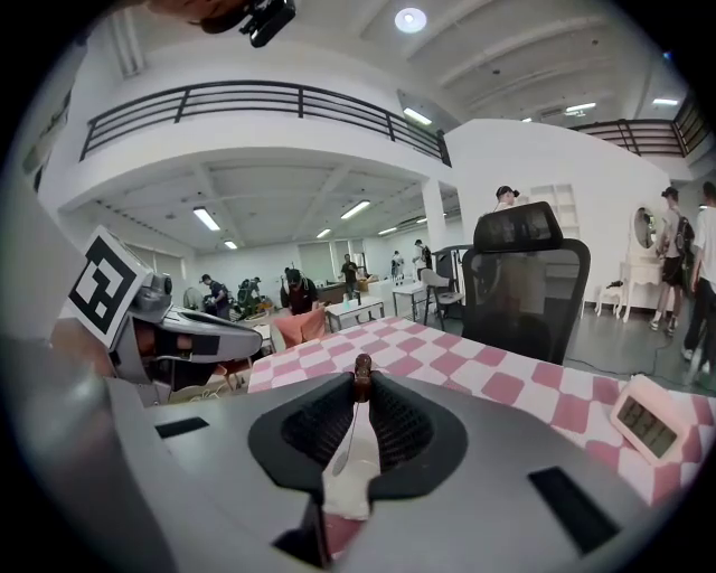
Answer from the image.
Please report the distance between the lens and point (317, 345). Answer: 0.59 meters
Please tell me the depth of point (493, 216) as seen from the camera. Answer: 0.58 meters
Looking at this photo, what's the depth of point (345, 172)? Answer: 2.36 meters
